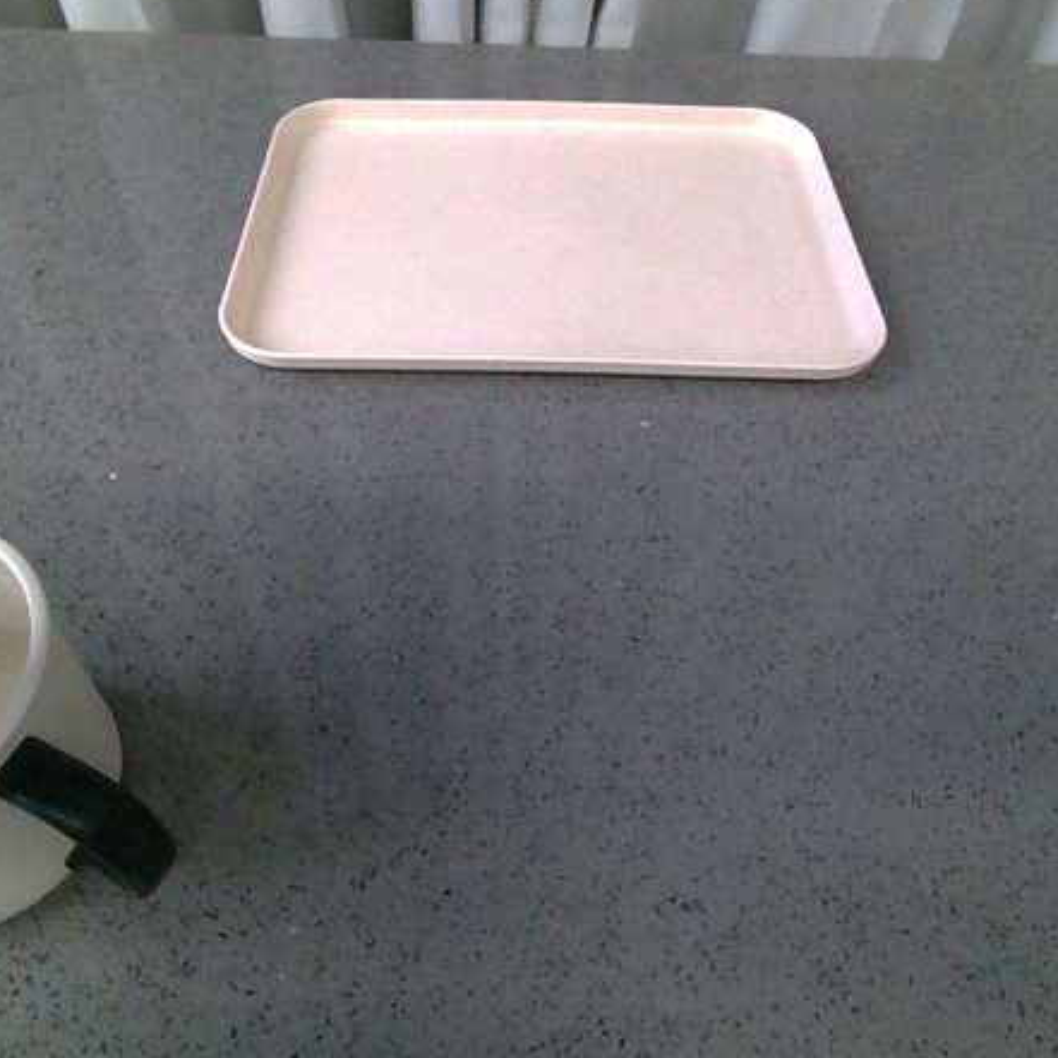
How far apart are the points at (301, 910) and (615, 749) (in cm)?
11.2
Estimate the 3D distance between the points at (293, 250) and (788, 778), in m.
0.346
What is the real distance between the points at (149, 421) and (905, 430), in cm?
33.3
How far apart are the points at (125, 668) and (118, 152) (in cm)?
35.0
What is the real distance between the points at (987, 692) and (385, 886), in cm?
22.1
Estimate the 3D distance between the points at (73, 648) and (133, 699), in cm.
3.0
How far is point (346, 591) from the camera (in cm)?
35.5
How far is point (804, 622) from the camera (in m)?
0.351
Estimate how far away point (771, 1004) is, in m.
0.270
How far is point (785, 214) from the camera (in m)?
0.518
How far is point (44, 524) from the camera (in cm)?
37.6
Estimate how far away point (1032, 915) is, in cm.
28.9
